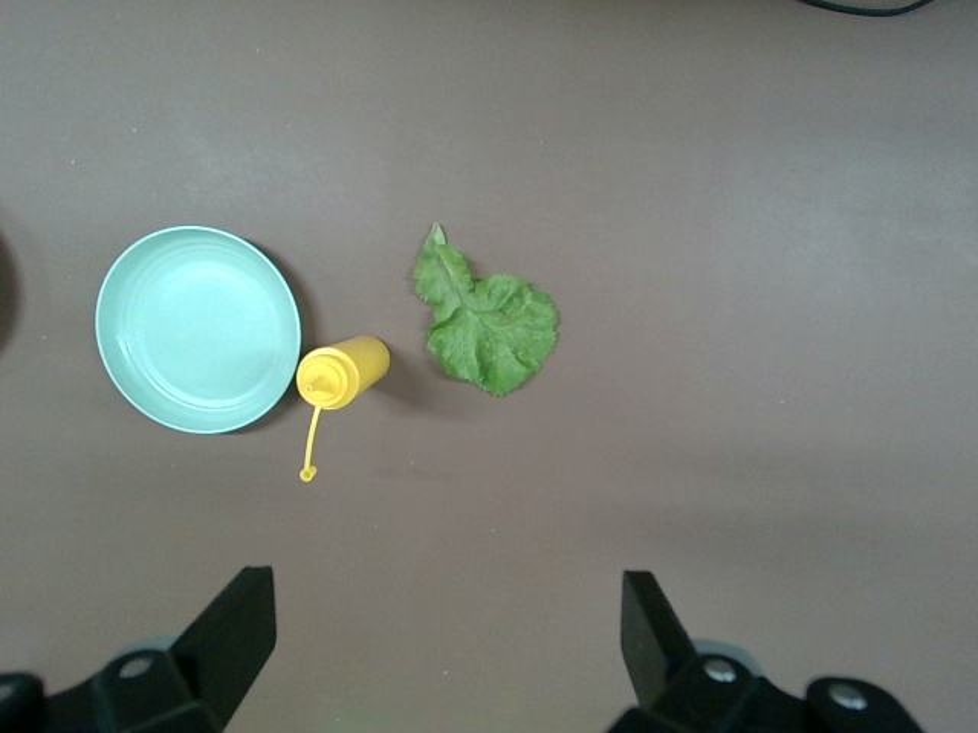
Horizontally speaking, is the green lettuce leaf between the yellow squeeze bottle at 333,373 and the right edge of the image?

Yes.

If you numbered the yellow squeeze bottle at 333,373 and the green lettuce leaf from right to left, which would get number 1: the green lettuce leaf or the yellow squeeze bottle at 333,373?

The green lettuce leaf.

